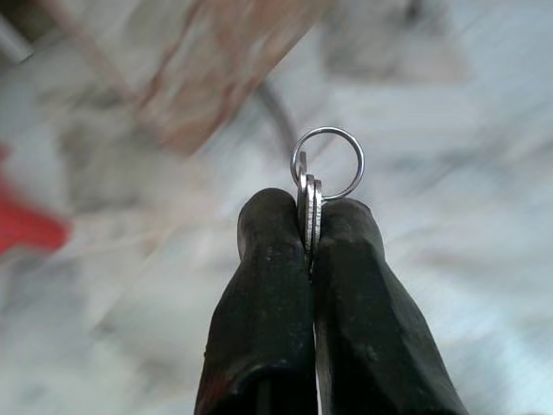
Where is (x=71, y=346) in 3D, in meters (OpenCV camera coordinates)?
(-0.417, 0.284, 0.774)

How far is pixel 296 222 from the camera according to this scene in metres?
0.087

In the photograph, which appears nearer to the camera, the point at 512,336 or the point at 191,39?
the point at 191,39

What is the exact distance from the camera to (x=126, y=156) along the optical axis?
86.0 cm

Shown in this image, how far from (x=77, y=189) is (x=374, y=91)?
0.694 meters

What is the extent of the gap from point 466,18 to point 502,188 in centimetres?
40.1

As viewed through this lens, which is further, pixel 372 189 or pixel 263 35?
pixel 372 189

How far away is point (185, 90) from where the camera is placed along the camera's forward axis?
1.580 feet

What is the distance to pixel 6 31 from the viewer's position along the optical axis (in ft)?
3.023

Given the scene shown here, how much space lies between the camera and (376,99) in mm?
810

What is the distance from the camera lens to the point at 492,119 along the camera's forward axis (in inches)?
30.95

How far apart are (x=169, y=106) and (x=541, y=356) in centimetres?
70.1

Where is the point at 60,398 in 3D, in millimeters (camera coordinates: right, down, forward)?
(-430, 380, 757)

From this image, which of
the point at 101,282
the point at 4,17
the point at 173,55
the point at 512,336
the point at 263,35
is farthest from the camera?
the point at 4,17

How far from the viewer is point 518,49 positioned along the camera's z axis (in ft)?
2.676

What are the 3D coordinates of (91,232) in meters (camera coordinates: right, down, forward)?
(-0.399, 0.055, 0.818)

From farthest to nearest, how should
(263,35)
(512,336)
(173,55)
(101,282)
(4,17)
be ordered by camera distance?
(4,17) > (101,282) > (512,336) > (263,35) > (173,55)

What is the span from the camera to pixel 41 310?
0.798 meters

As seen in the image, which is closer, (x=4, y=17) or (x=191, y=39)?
(x=191, y=39)

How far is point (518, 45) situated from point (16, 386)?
4.199 feet

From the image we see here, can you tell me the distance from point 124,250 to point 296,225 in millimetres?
787

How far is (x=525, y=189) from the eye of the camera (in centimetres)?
75.8

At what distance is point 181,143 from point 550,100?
77.0cm
